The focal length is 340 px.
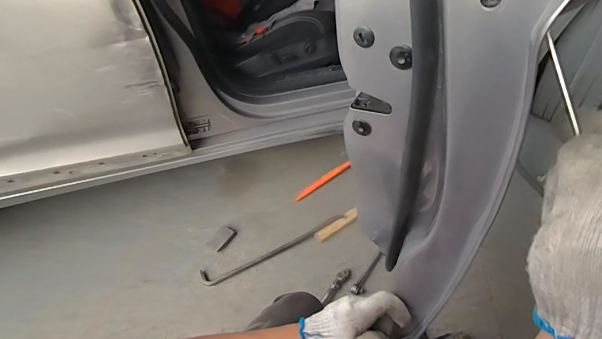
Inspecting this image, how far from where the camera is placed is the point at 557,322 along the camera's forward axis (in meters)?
0.196

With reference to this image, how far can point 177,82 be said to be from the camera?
0.917m

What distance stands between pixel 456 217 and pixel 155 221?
3.819ft

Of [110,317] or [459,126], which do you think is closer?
[459,126]

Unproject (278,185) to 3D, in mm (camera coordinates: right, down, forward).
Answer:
(-86, 61, 1307)

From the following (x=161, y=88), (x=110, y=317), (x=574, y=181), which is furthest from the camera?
(x=110, y=317)

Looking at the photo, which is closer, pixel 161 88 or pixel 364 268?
pixel 161 88

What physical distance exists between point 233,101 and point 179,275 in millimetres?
572

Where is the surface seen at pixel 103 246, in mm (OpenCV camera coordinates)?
(-689, 268, 1168)

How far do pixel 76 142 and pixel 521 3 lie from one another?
101.6 centimetres

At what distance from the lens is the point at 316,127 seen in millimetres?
1180

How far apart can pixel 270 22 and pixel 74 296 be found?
109.2 cm

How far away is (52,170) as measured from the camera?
0.925 meters

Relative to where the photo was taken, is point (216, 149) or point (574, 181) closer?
point (574, 181)

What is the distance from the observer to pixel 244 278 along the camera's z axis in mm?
1041

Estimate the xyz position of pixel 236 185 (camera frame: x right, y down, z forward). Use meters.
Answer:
(-0.256, 0.062, 1.322)

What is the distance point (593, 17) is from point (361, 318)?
1308mm

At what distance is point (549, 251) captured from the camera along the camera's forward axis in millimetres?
186

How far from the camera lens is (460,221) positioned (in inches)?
11.79

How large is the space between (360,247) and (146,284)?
0.692 meters

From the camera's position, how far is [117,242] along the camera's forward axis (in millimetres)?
1181

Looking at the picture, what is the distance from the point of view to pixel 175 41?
2.765 ft

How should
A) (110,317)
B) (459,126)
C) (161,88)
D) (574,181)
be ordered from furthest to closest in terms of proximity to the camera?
(110,317) → (161,88) → (459,126) → (574,181)
